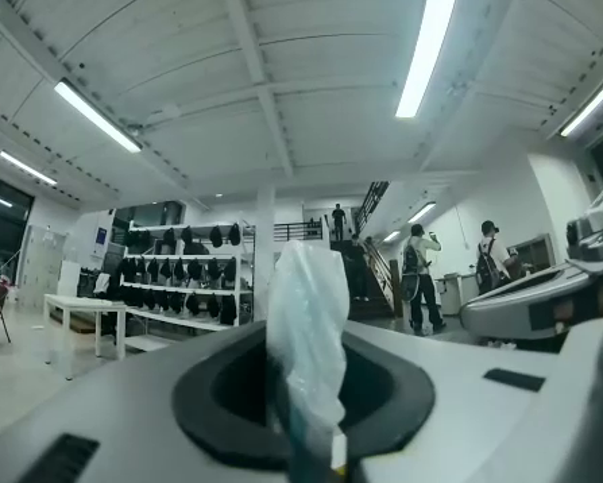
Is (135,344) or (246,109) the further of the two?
(135,344)

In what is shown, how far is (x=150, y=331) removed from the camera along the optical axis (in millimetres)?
2763

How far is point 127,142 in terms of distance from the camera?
5.156 feet

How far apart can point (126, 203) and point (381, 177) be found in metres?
4.84

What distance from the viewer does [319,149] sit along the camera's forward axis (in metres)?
2.54

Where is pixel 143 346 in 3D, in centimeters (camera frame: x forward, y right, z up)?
(216.4, -204.6, -145.2)

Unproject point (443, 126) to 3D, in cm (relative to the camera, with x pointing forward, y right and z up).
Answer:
(185.8, 166.6, 128.2)

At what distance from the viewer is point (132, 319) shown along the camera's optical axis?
2709 mm

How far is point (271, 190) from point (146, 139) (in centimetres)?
191.3

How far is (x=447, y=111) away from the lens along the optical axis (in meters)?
1.70

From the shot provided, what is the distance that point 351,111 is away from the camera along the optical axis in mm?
1895

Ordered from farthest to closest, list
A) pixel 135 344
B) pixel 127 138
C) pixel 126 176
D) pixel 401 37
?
1. pixel 126 176
2. pixel 135 344
3. pixel 127 138
4. pixel 401 37

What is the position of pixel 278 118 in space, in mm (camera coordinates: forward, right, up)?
(1907, -239, 1310)

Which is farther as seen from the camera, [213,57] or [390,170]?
[390,170]

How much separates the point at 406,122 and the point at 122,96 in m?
3.23

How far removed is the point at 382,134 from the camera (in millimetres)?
2255

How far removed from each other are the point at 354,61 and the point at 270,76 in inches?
29.68

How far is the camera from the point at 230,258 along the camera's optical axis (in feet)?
7.46

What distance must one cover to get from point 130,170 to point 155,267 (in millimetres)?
1807

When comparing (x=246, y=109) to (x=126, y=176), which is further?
(x=126, y=176)

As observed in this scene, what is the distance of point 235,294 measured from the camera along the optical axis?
7.098 feet

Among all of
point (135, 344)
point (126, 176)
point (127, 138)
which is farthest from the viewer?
point (126, 176)

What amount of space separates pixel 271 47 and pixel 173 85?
103.1 cm
